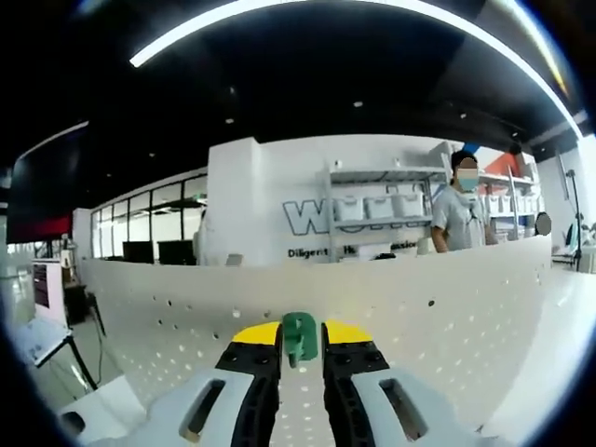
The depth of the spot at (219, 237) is 8.2 ft.
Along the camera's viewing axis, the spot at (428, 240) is 6.5 ft out.
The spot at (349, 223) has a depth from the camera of 6.5 ft.
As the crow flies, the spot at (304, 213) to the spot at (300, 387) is 8.3 ft.
